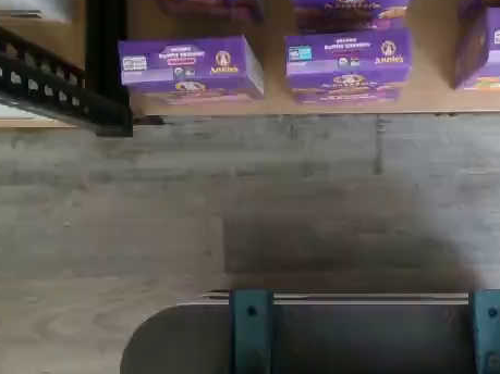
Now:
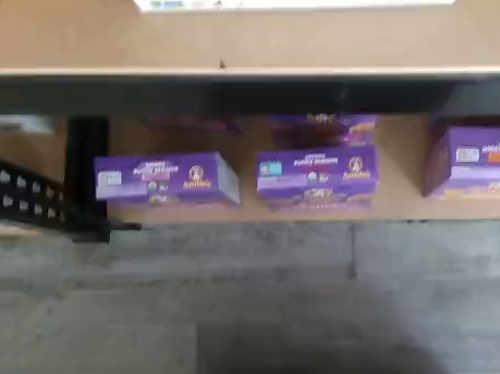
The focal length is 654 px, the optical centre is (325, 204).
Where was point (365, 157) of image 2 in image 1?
[398, 41]
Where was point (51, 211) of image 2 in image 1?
[75, 100]
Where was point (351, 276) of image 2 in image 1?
[376, 171]
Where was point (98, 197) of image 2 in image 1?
[124, 82]
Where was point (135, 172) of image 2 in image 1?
[161, 56]
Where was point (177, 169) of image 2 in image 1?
[203, 53]
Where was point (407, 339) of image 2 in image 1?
[432, 233]
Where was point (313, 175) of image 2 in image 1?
[344, 60]
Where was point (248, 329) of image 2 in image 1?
[274, 223]
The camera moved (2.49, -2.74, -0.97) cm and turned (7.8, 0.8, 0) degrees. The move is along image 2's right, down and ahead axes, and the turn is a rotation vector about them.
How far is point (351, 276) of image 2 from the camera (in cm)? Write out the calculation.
Same point in image 1: (376, 171)
Lens distortion: small
With the camera's turn undone = (376, 171) rotated by (-7.8, -0.8, 0) degrees = (367, 260)
Disparity in x = 367 - 351 = 16 px
Pixels from centre = 367 - 325 = 42 px
Depth = (focal length * move right - pixels from centre * move ahead) / disparity = (654 * 2.49 - 42 * (-0.97)) / 16 = (1628.46 - (-40.74)) / 16 = 1669.2 / 16 = 104.3 cm
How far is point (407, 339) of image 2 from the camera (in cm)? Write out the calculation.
Same point in image 1: (432, 233)
Lens distortion: small
With the camera's turn undone = (432, 233) rotated by (-7.8, -0.8, 0) degrees = (424, 323)
Disparity in x = 424 - 407 = 17 px
Pixels from centre = 424 - 325 = 99 px
Depth = (focal length * move right - pixels from centre * move ahead) / disparity = (654 * 2.49 - 99 * (-0.97)) / 17 = (1628.46 - (-96.03)) / 17 = 1724.49 / 17 = 101.4 cm
